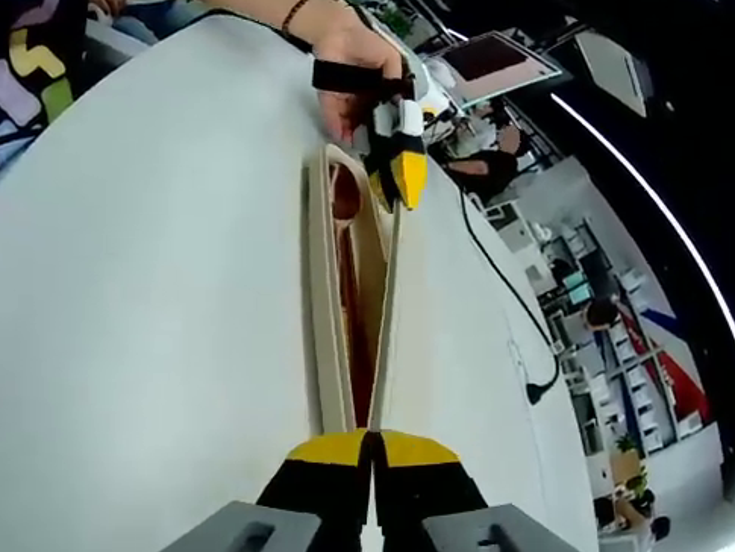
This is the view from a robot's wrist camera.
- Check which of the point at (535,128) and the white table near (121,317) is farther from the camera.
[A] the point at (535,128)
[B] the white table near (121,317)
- [A]
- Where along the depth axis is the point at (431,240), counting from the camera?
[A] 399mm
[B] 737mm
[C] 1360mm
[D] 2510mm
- [A]
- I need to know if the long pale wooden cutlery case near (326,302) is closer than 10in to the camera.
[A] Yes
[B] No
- [A]
